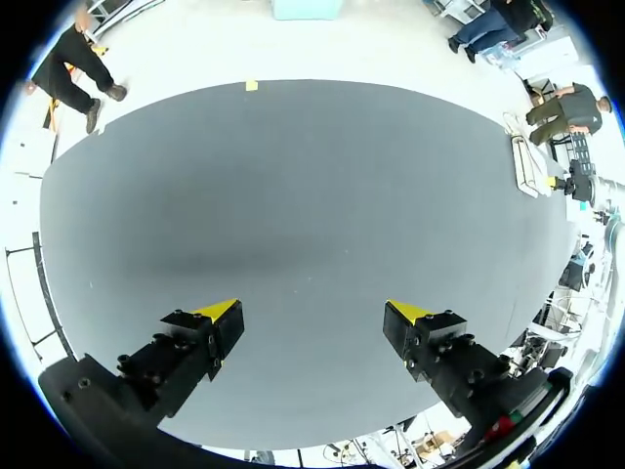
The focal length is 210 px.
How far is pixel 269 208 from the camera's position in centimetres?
23.2

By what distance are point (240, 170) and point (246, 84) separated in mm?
126

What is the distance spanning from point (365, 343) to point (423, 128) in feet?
1.102

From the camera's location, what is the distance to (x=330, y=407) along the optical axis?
26.7 cm

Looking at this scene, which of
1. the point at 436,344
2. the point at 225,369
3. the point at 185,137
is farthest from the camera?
the point at 225,369

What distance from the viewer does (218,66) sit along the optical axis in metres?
0.201

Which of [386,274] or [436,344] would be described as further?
[386,274]

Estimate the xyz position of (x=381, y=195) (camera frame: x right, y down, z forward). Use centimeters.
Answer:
(8.8, -4.7, 25.2)

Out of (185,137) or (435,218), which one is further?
(435,218)

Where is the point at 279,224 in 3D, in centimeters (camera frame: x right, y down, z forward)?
(-3.7, -1.0, 23.5)

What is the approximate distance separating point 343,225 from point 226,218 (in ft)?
0.454

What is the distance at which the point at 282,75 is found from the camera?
22.0 cm

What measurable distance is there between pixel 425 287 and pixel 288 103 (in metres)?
0.324

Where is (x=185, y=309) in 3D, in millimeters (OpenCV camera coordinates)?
(-167, 100, 221)

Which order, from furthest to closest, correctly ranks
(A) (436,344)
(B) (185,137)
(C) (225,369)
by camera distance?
(C) (225,369), (B) (185,137), (A) (436,344)

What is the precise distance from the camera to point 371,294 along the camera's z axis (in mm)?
259

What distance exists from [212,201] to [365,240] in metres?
0.192

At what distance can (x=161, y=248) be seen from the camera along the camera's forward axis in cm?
21.2

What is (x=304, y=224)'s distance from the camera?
0.239 m

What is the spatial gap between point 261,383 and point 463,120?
0.573 m

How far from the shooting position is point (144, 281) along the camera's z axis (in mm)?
209

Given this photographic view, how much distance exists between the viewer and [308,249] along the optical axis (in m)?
0.242

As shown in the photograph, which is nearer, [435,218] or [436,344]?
[436,344]
